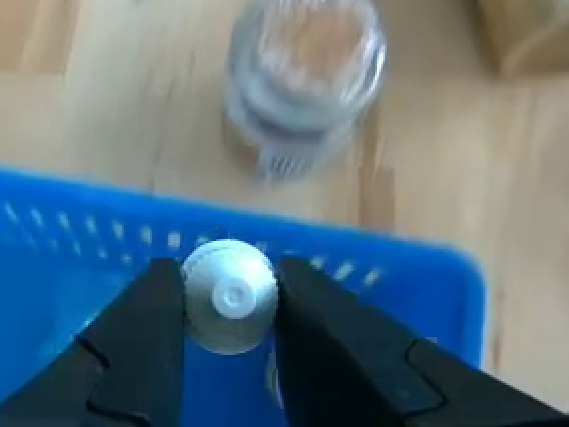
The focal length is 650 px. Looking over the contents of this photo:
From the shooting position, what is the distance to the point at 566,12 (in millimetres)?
181

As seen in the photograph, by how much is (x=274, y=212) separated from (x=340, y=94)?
5.9 centimetres

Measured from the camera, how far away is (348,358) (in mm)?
74

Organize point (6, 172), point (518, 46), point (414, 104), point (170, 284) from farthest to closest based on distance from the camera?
point (414, 104)
point (518, 46)
point (6, 172)
point (170, 284)

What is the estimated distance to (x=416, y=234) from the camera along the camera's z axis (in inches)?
8.28

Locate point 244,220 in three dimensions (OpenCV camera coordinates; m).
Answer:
(-0.009, 0.001, 0.146)

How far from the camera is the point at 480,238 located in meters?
0.213

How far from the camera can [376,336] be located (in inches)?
3.12

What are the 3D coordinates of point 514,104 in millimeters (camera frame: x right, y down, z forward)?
(74, -36, 224)

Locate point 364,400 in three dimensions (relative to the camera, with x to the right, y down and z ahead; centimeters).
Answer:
(0.8, 1.9, 7.0)

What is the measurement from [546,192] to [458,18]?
0.064m

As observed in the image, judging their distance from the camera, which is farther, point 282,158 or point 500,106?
point 500,106

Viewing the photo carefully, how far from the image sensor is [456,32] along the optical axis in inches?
8.92

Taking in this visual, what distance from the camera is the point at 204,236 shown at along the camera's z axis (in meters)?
0.153

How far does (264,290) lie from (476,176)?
13.7 centimetres

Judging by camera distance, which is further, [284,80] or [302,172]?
[302,172]

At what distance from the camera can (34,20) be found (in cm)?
20.8

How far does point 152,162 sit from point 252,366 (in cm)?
7.0

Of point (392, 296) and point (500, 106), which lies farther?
point (500, 106)

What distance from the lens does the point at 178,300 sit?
88mm

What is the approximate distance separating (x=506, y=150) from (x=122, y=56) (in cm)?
12.8

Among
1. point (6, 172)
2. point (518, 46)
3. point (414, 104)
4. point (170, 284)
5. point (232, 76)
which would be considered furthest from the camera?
point (414, 104)

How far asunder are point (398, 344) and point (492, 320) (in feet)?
0.460
